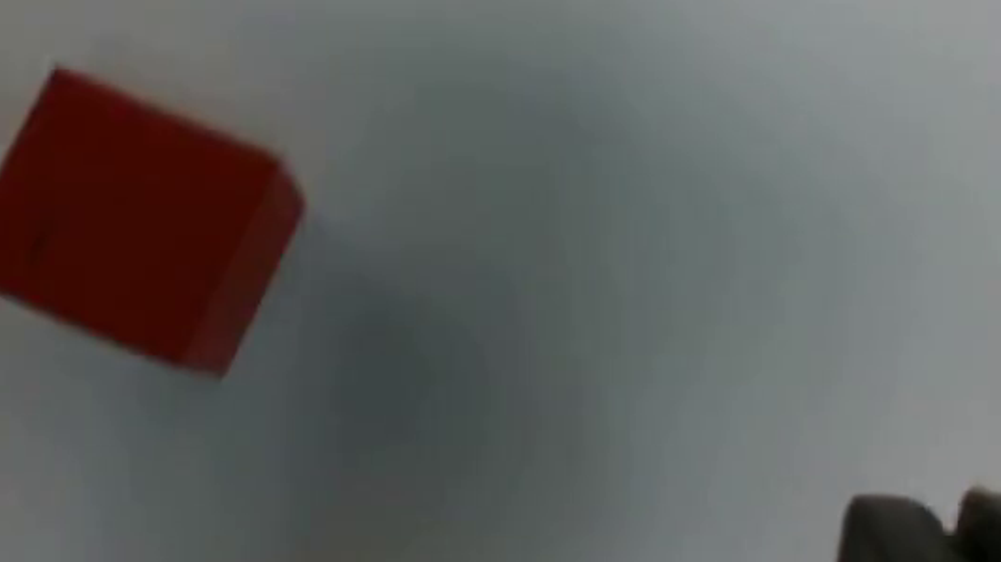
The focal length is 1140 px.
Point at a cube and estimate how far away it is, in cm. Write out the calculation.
Location: (121, 222)
Opposite edges: (1, 166), (269, 281)
Apparent span = √((269 - 1)² + (281 - 166)²) = 292 px
Actual span ≈ 6.5 cm
Depth = focal length × actual span / apparent span = 1140 × 6.5 / 292 = 25.4 cm
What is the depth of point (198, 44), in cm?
30.0
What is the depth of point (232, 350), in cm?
27.7
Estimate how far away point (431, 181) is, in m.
0.297
